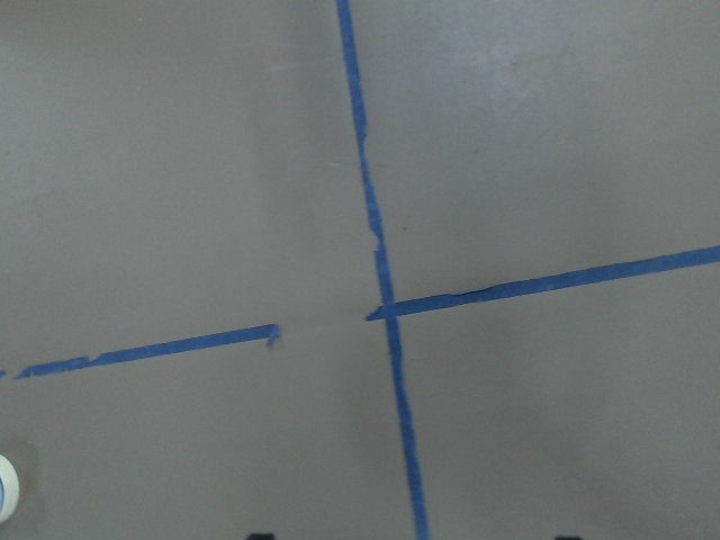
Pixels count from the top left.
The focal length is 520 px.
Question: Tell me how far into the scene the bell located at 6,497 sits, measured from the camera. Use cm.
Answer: Approximately 44.5 centimeters.

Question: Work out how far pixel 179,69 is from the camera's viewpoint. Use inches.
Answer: Somewhere near 17.4 inches.

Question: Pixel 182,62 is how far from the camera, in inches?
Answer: 17.4 inches or so.

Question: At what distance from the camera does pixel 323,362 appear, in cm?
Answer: It's about 39.9 centimeters away.

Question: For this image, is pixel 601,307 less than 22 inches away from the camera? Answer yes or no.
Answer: Yes

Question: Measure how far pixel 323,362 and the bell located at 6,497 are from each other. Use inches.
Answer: Around 12.1 inches.

